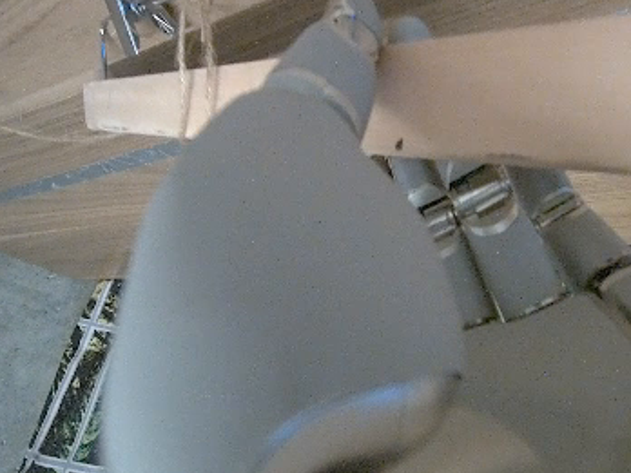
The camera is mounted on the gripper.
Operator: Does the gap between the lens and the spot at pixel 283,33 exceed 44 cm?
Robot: no
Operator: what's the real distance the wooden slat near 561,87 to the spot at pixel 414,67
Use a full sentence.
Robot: A string stretched from the wooden slat near 561,87 to the spot at pixel 414,67 would measure 4 cm.
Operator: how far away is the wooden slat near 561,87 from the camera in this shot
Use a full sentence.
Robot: Seen from the camera, the wooden slat near 561,87 lies at a depth of 8 cm.
